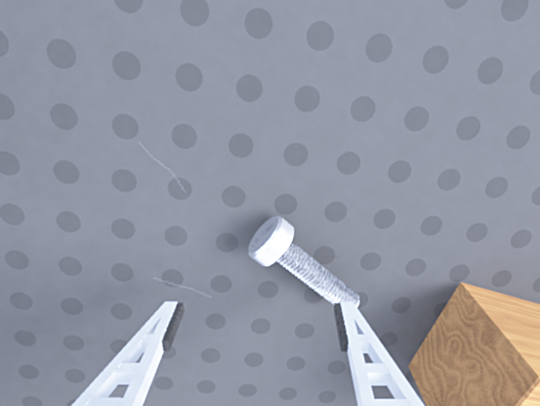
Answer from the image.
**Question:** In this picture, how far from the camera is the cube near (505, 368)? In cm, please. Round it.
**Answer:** About 13 cm

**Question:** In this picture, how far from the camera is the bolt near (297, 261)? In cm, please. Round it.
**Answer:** About 14 cm

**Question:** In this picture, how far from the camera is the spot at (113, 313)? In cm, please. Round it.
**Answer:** About 17 cm

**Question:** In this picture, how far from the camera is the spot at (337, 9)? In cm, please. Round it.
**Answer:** About 12 cm

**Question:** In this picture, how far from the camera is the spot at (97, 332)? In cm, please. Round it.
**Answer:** About 17 cm

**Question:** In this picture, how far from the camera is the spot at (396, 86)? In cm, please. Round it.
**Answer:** About 13 cm

